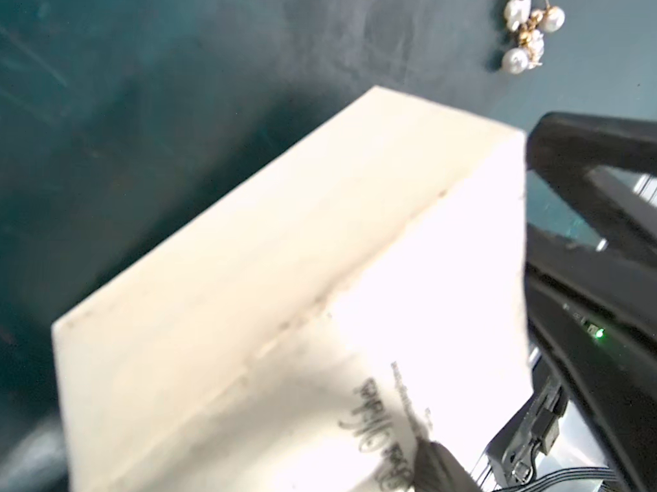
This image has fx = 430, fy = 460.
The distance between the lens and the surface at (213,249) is 7.6 cm.
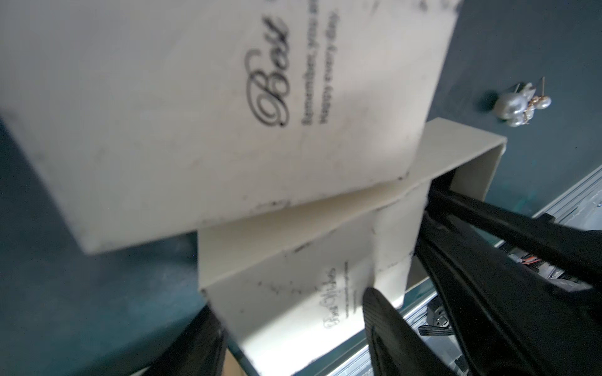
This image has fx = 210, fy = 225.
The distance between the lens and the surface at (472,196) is 10.9 cm.
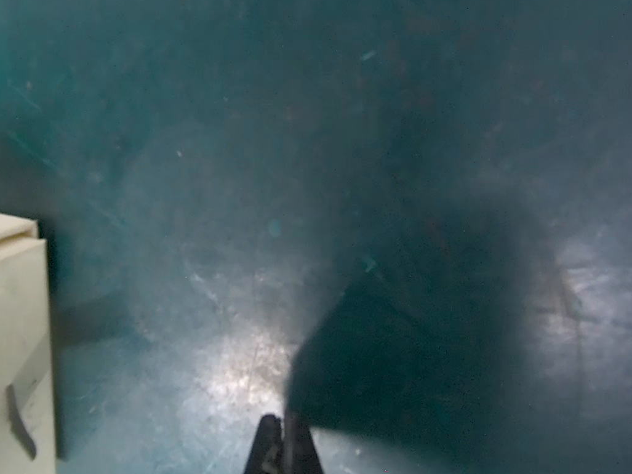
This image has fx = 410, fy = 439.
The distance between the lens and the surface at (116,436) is 11.9 cm.
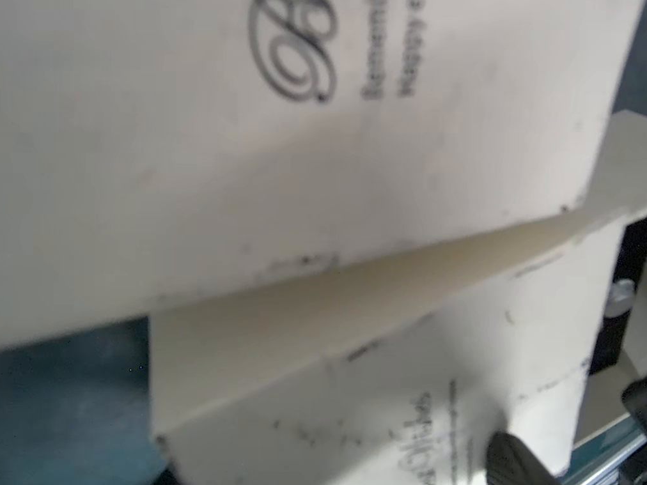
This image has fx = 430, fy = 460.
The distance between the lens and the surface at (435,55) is 4.5 cm.
